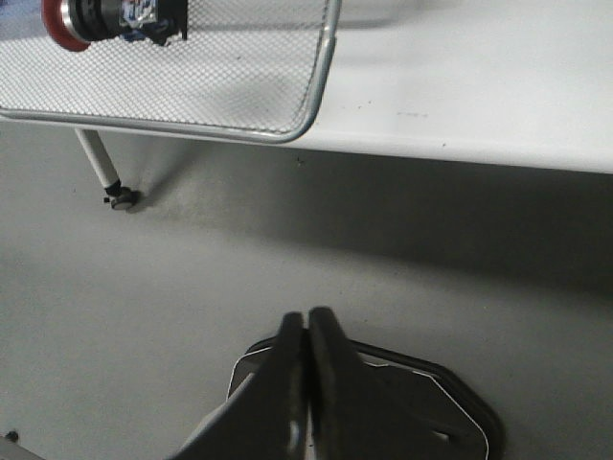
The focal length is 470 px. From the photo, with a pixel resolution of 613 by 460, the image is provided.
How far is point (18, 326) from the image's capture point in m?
1.43

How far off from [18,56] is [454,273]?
33.35 inches

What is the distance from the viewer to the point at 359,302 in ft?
3.50

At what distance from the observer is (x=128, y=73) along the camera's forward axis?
41.9 centimetres

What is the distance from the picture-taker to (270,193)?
3.901 feet

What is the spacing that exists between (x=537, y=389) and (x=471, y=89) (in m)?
0.80

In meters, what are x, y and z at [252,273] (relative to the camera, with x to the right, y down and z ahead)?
(-0.128, 0.136, 1.178)

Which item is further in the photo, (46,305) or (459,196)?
(46,305)

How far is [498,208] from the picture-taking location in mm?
989

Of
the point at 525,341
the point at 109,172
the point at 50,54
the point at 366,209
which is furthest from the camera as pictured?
the point at 109,172

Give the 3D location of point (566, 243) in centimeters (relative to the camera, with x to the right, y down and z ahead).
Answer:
(51.4, 4.9, 93.0)

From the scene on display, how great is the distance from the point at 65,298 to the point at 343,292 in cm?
83.7

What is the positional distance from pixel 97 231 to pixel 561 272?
1190 millimetres

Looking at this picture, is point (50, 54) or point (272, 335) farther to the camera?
point (272, 335)

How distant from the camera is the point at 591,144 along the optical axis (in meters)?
0.28

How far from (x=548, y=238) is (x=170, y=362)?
93.8 centimetres

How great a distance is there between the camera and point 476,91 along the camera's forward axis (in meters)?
0.31

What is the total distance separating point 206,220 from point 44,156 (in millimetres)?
637

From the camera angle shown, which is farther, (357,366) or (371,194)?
(371,194)

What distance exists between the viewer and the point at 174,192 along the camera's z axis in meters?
1.30

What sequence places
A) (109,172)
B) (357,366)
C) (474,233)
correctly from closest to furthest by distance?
(357,366), (474,233), (109,172)

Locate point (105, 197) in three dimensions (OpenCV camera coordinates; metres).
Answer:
(-0.566, -0.060, 1.358)

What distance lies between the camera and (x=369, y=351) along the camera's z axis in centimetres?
102.6
